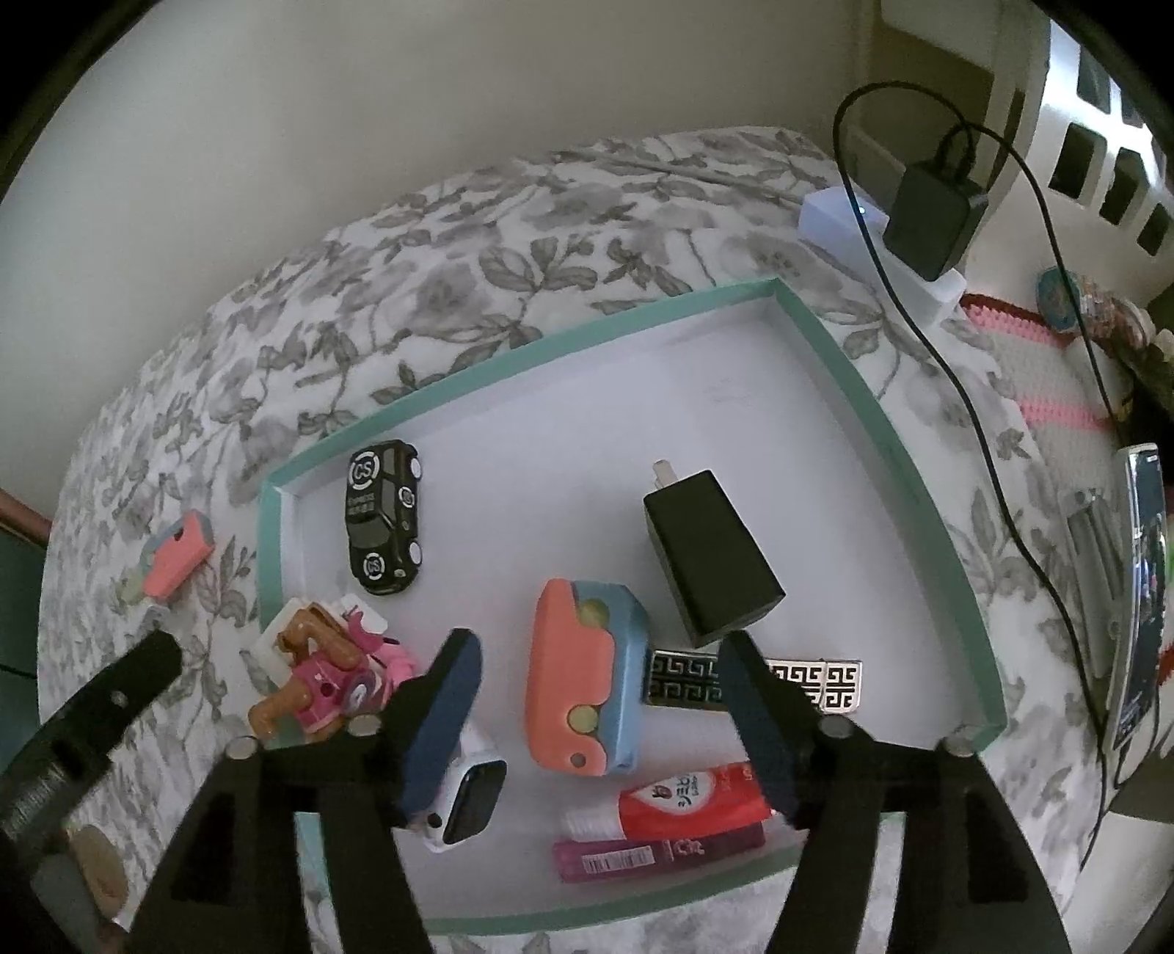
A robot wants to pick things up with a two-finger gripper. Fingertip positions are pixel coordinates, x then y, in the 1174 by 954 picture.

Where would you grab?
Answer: [[336, 521], [461, 514]]

